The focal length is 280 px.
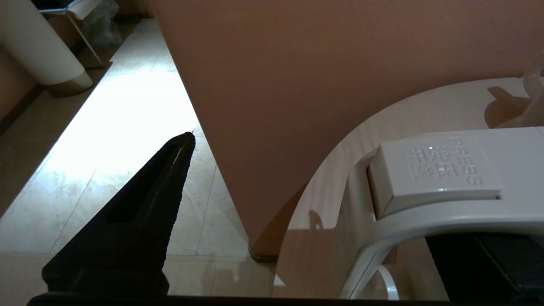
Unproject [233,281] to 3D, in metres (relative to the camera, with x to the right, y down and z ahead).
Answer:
(-0.140, 0.428, 0.956)

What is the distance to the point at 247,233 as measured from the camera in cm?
86.4

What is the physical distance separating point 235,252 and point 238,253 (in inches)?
0.45

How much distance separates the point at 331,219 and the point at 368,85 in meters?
0.252

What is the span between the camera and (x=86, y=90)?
5.750 feet

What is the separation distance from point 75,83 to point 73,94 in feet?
0.257

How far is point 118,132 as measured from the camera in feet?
4.859

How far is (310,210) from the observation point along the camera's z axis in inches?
10.31

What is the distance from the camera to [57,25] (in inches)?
68.99

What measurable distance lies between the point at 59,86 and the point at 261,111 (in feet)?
5.805

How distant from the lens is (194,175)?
1248 mm

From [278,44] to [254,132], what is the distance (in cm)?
17.5

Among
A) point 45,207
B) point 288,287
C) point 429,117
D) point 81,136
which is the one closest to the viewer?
point 288,287

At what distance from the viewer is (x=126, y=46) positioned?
206.7 centimetres

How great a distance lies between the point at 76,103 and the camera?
1.683 m

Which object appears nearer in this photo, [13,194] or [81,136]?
[13,194]

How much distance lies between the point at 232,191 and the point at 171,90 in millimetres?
1231

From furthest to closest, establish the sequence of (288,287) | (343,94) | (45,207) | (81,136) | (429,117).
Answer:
(81,136)
(45,207)
(343,94)
(429,117)
(288,287)

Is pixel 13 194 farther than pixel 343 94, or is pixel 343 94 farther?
pixel 13 194

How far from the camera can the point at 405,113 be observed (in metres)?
0.343

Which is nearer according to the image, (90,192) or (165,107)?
(90,192)

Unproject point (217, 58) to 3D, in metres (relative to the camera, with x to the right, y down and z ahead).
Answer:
(-0.081, -0.142, 0.398)

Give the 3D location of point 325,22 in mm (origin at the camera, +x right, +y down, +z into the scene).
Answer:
(65, -172, 352)
